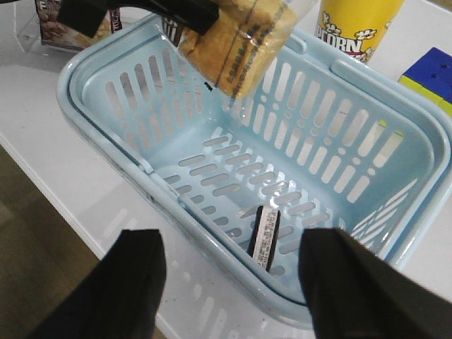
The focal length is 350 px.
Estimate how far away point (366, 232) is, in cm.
32.8
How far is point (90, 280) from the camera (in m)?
0.085
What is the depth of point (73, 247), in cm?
128.1
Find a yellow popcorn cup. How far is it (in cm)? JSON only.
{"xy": [353, 24], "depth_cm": 46.7}
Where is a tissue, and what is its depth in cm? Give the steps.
Location: (266, 236)
Edges: (251, 234), (277, 240)
Size in the image = sqrt((277 - 251)**2 + (240 - 234)**2) = 27 px
Physical size ~ 2.7 cm
Depth = focal length * physical size / size in the image = 350 * 2.7 / 27 = 35.0 cm
